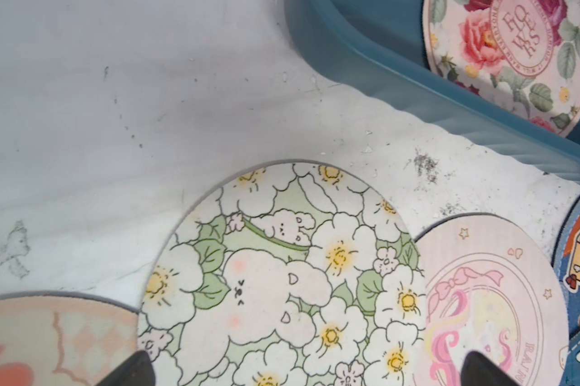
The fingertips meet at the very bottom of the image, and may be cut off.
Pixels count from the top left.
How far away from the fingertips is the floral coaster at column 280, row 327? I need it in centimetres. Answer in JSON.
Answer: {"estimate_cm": 9.5}
